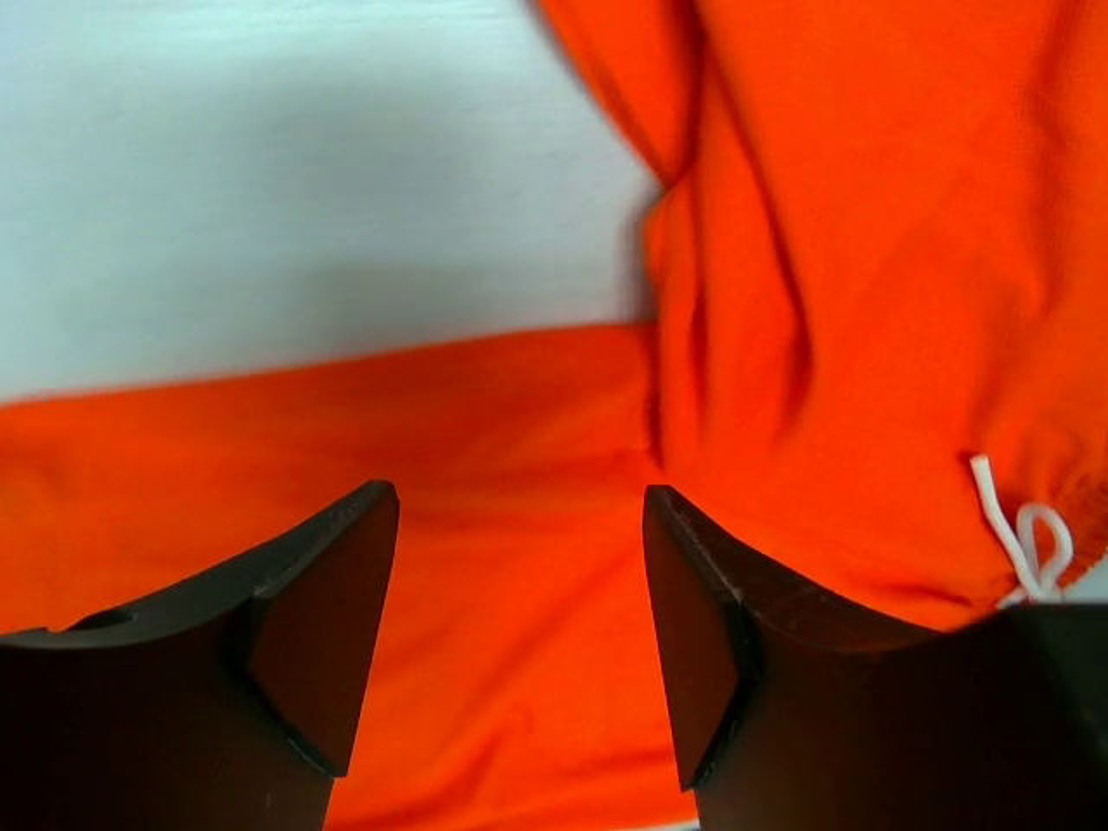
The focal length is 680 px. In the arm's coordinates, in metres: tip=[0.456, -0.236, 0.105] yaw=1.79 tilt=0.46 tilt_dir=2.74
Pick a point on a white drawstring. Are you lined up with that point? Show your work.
White drawstring: at (1036, 580)
Where the gripper would land: (454, 347)
Error right in the image ~ 0.269 m
Error up in the image ~ -0.140 m
Image right, in the arm's axes = (cos(yaw), sin(yaw)) = (cos(1.79), sin(1.79)) = (-0.217, 0.976)
Image up, in the arm's axes = (-sin(yaw), cos(yaw)) = (-0.976, -0.217)
Move = error right * image right + error up * image up = 0.269 * (-0.217, 0.976) + (-0.140) * (-0.976, -0.217) = (0.078, 0.293) m
Goal = tip + move = (0.456, -0.236) + (0.078, 0.293) = (0.534, 0.057) m
Distance to move = sqrt(0.078**2 + 0.293**2) = 0.303 m
Lined up (within 0.02 m)? 0.303 >= 0.02, so no
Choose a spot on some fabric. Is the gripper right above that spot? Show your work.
Fabric: at (875, 232)
Where the gripper would land: (454, 347)
Error right in the image ~ 0.135 m
Error up in the image ~ 0.034 m
Image right, in the arm's axes = (cos(yaw), sin(yaw)) = (cos(1.79), sin(1.79)) = (-0.217, 0.976)
Image up, in the arm's axes = (-sin(yaw), cos(yaw)) = (-0.976, -0.217)
Move = error right * image right + error up * image up = 0.135 * (-0.217, 0.976) + 0.034 * (-0.976, -0.217) = (-0.062, 0.124) m
Goal = tip + move = (0.456, -0.236) + (-0.062, 0.124) = (0.394, -0.112) m
Distance to move = sqrt((-0.062)**2 + 0.124**2) = 0.139 m
Lined up (within 0.02 m)? 0.139 >= 0.02, so no
